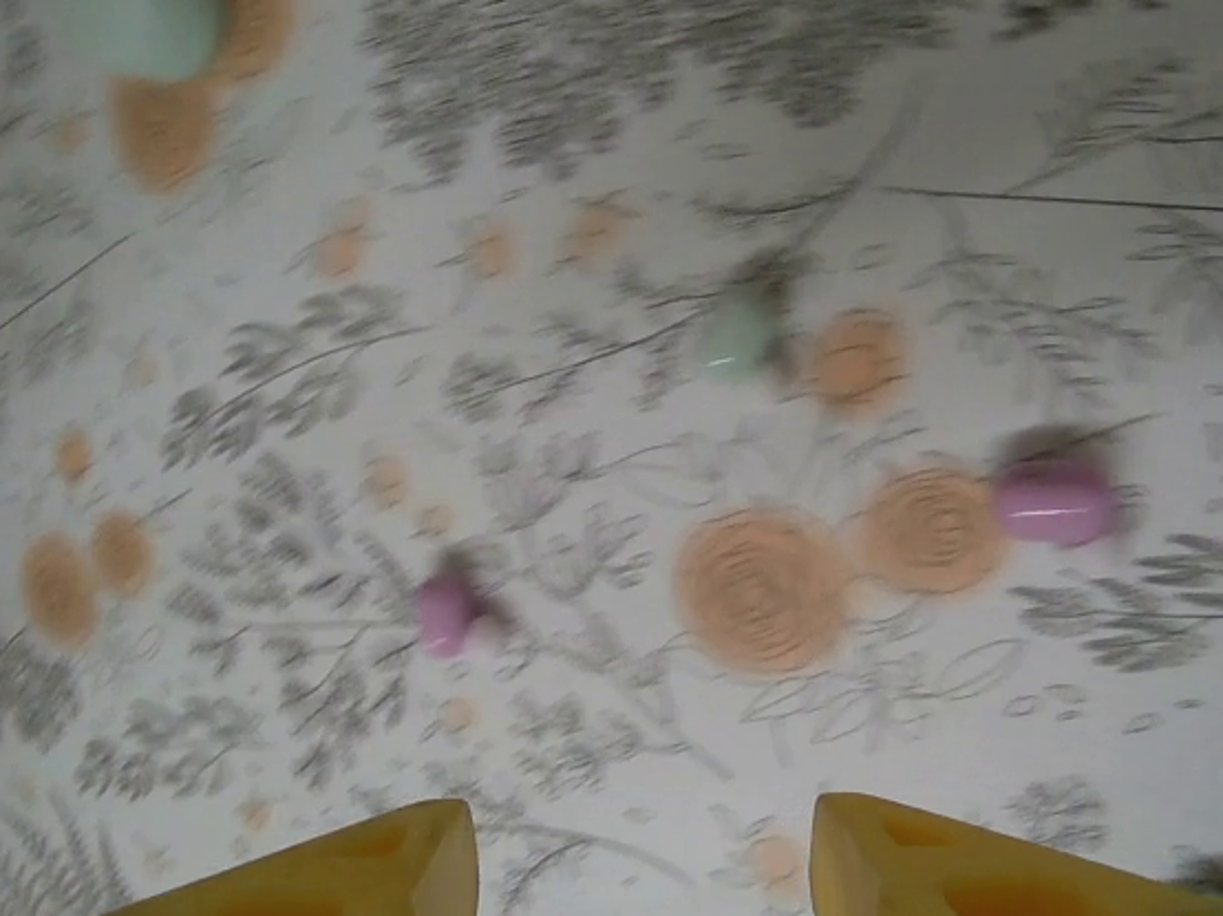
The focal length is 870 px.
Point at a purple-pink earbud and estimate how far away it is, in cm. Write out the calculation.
Pixel: (1060, 502)
Endpoints: (1056, 460), (1056, 544)
Span in pixels = 544 - 460 = 84 px
Actual span ≈ 1.6 cm
Depth = focal length × actual span / span in pixels = 870 × 1.6 / 84 = 16.6 cm
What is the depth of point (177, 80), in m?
0.234
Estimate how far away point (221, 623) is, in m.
0.273
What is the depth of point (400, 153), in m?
0.216
